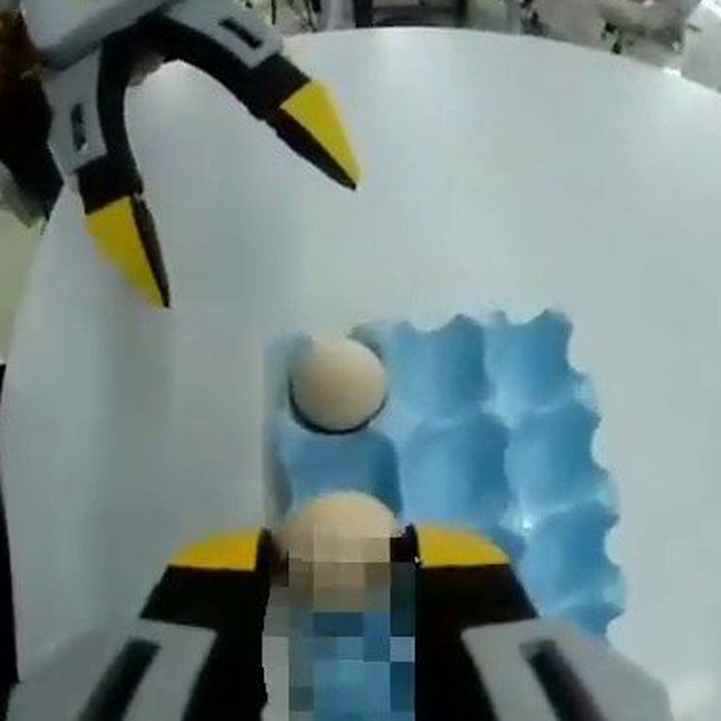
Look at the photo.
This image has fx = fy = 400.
**Question:** right or left: where does the tan egg at column 339, row 383 have to go to get to the blue egg tray at column 479, row 440?
(A) left
(B) right
**Answer:** B

**Question:** Quick one: the tan egg at column 339, row 383 wider than 20 mm?
(A) Yes
(B) No
**Answer:** A

